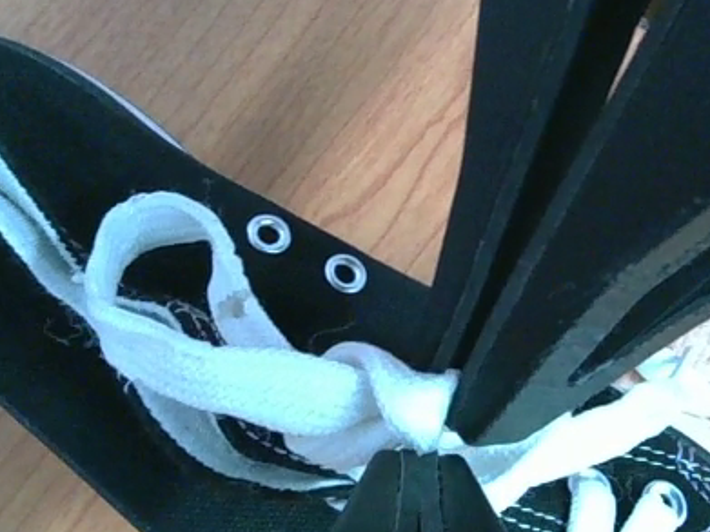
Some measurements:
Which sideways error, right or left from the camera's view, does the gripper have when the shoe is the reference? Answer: right
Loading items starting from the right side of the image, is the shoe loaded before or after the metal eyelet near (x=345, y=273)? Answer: after
